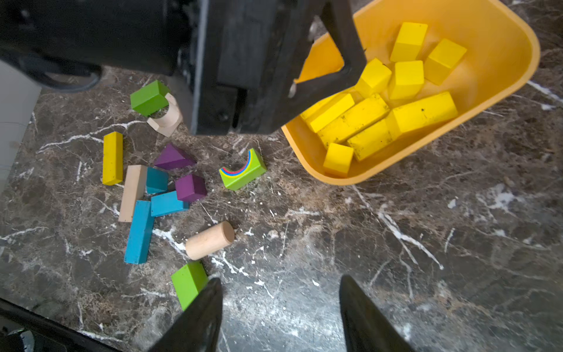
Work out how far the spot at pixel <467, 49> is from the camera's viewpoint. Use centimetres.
23 cm

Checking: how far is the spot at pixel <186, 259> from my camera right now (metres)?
0.29 m

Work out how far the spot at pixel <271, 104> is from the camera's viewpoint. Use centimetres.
8 cm

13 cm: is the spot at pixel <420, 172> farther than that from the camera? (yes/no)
yes

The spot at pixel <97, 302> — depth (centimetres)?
32 cm

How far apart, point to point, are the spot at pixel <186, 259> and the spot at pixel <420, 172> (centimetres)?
34 cm

